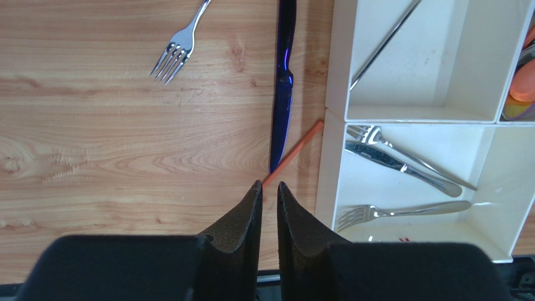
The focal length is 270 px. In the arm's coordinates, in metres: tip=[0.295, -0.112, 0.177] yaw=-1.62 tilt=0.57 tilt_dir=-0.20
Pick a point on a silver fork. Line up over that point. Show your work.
Silver fork: at (179, 47)
Spot straight below the gripper: (257, 123)
Error right in the image ≈ -0.079 m
Error up in the image ≈ 0.080 m
Image right, in the arm's axes = (cos(yaw), sin(yaw)) = (cos(-1.62), sin(-1.62)) = (-0.049, -0.999)
Image up, in the arm's axes = (-sin(yaw), cos(yaw)) = (0.999, -0.049)
Move = error right · image right + error up · image up = -0.079 · (-0.049, -0.999) + 0.080 · (0.999, -0.049) = (0.084, 0.075) m
New position = tip + move = (0.295, -0.112) + (0.084, 0.075) = (0.379, -0.037) m
Length of the move = √(0.084² + 0.075²) = 0.113 m
Already lined up (within 0.02 m)? 0.113 ≥ 0.02, so no
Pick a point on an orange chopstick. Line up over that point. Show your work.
Orange chopstick: at (293, 153)
Spot straight below the gripper: (257, 123)
Error right in the image ≈ 0.042 m
Error up in the image ≈ -0.036 m
Image right, in the arm's axes = (cos(yaw), sin(yaw)) = (cos(-1.62), sin(-1.62)) = (-0.049, -0.999)
Image up, in the arm's axes = (-sin(yaw), cos(yaw)) = (0.999, -0.049)
Move = error right · image right + error up · image up = 0.042 · (-0.049, -0.999) + (-0.036) · (0.999, -0.049) = (-0.038, -0.040) m
New position = tip + move = (0.295, -0.112) + (-0.038, -0.040) = (0.257, -0.152) m
Length of the move = √((-0.038)² + (-0.040)²) = 0.055 m
Already lined up (within 0.02 m)? 0.055 ≥ 0.02, so no
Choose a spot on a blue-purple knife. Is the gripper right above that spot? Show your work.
Blue-purple knife: at (284, 81)
Spot straight below the gripper: (257, 123)
Error right in the image ≈ 0.029 m
Error up in the image ≈ 0.046 m
Image right, in the arm's axes = (cos(yaw), sin(yaw)) = (cos(-1.62), sin(-1.62)) = (-0.049, -0.999)
Image up, in the arm's axes = (-sin(yaw), cos(yaw)) = (0.999, -0.049)
Move = error right · image right + error up · image up = 0.029 · (-0.049, -0.999) + 0.046 · (0.999, -0.049) = (0.045, -0.031) m
New position = tip + move = (0.295, -0.112) + (0.045, -0.031) = (0.340, -0.143) m
Length of the move = √(0.045² + (-0.031)²) = 0.055 m
Lined up (within 0.02 m)? 0.055 ≥ 0.02, so no
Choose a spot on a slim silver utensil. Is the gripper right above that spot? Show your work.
Slim silver utensil: at (384, 43)
Spot straight below the gripper: (257, 123)
Error right in the image ≈ 0.134 m
Error up in the image ≈ 0.087 m
Image right, in the arm's axes = (cos(yaw), sin(yaw)) = (cos(-1.62), sin(-1.62)) = (-0.049, -0.999)
Image up, in the arm's axes = (-sin(yaw), cos(yaw)) = (0.999, -0.049)
Move = error right · image right + error up · image up = 0.134 · (-0.049, -0.999) + 0.087 · (0.999, -0.049) = (0.080, -0.138) m
New position = tip + move = (0.295, -0.112) + (0.080, -0.138) = (0.375, -0.250) m
Length of the move = √(0.080² + (-0.138)²) = 0.160 m
Lined up (within 0.02 m)? 0.160 ≥ 0.02, so no
